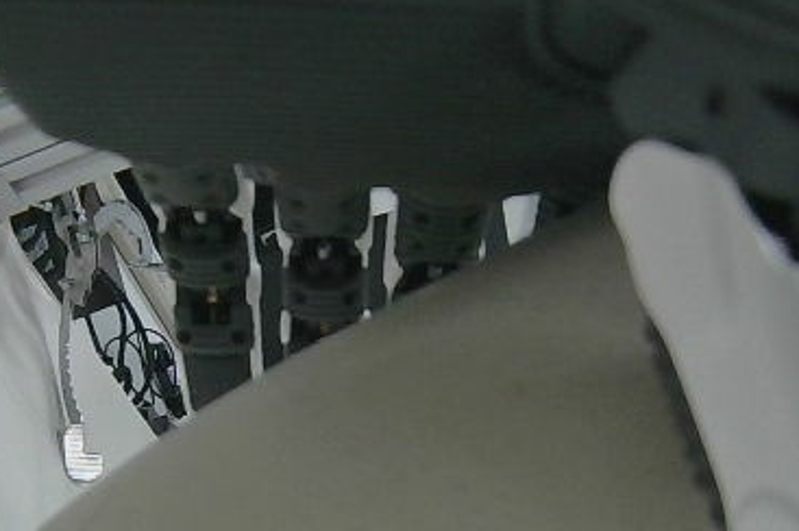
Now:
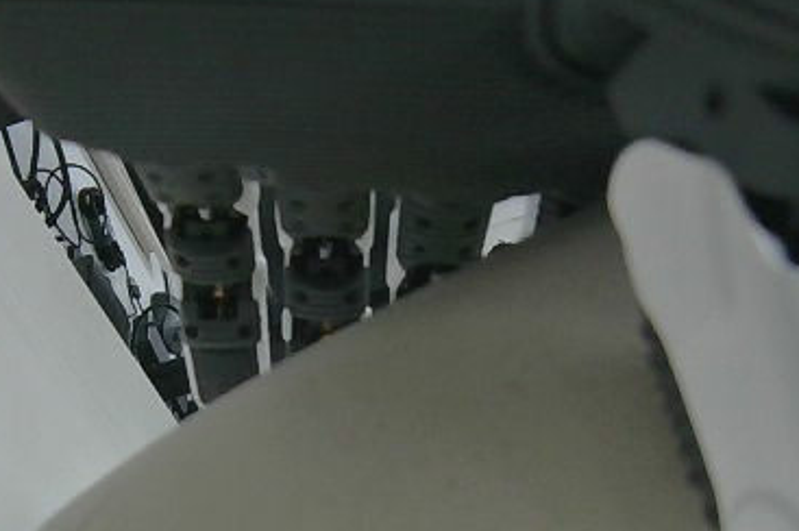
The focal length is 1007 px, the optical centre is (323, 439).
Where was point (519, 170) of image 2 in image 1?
on the gripper
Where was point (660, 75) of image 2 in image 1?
on the gripper
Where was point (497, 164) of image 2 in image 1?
on the gripper
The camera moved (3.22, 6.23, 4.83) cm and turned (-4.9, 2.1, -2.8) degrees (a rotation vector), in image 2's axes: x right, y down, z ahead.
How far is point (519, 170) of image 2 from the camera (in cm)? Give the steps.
Match in image 1: it moves with the camera, so can't triangulate
Depth ≈ 9.3 cm
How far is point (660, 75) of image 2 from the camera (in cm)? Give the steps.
Match in image 1: it moves with the camera, so can't triangulate
Depth ≈ 7.2 cm
